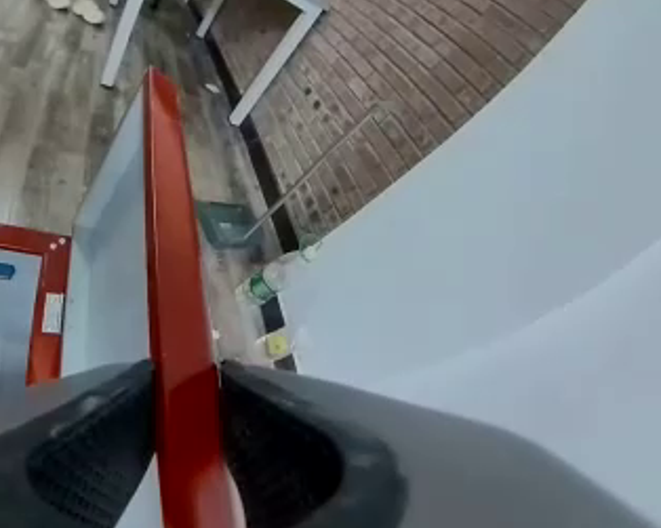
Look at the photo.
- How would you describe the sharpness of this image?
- The image is somewhat soft and blurry, with little fine detail.
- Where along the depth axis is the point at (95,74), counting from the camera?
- Approximately 96 centimeters.
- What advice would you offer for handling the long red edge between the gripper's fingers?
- Grip it firmly and move it slowly.
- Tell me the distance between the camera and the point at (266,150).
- I'd estimate 141 centimeters.
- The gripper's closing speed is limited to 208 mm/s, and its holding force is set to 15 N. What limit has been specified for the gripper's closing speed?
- The gripper's closing speed is limited to 208 mm/s.
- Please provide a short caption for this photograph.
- Gripper at a red-edged panel indoors
